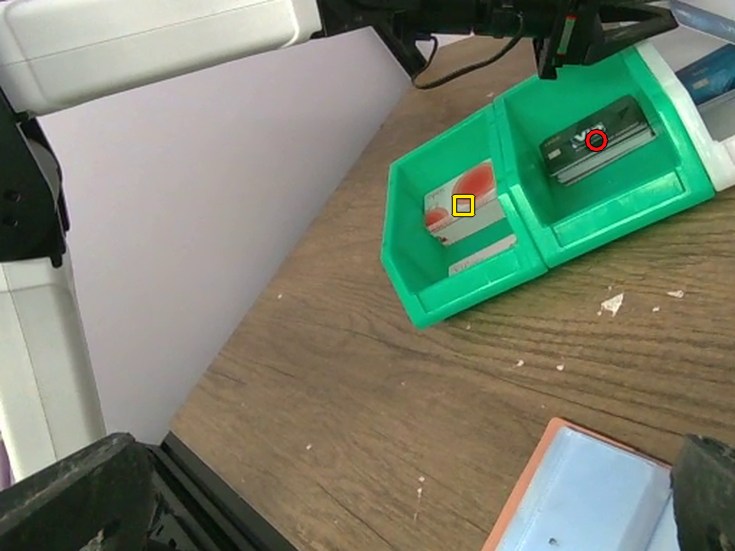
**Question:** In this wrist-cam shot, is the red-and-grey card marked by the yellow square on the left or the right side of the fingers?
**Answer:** Confirmed: right.

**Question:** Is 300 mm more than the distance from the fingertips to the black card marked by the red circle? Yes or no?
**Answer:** no

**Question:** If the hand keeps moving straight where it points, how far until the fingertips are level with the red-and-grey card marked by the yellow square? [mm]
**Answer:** 430 mm ahead.

